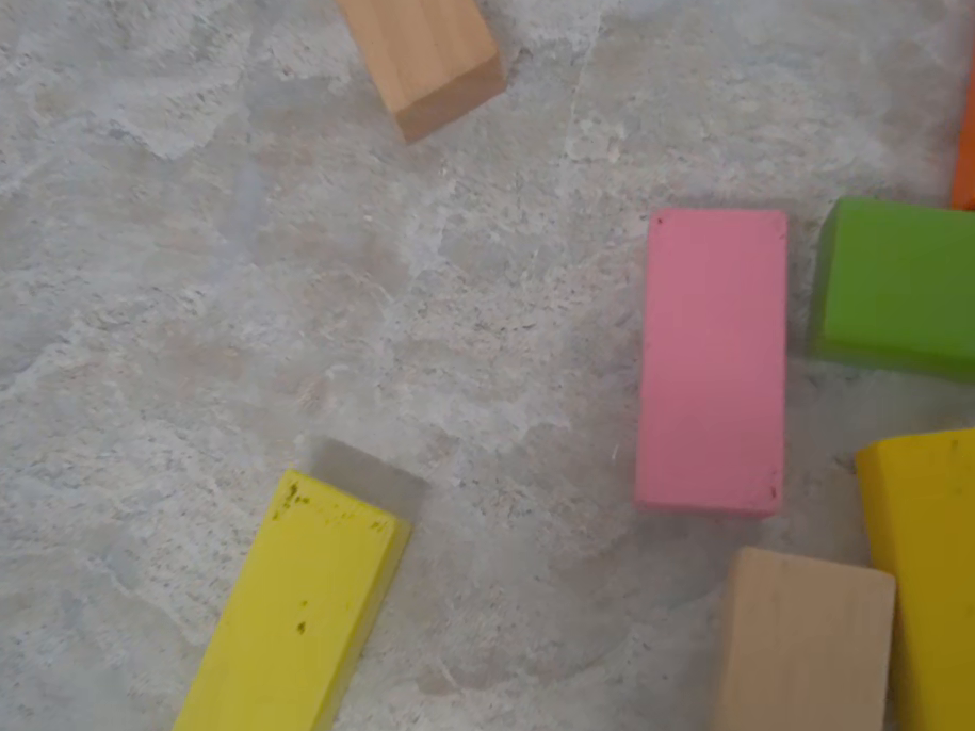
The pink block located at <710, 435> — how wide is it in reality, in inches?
About 1.2 in.

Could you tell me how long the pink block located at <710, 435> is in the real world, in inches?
Maybe 2.4 in.

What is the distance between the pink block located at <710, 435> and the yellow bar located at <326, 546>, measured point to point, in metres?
I'd say 0.086 m.

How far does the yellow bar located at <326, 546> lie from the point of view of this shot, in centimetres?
Estimated at 15.8 cm.

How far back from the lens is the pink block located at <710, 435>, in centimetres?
Estimated at 15.0 cm.

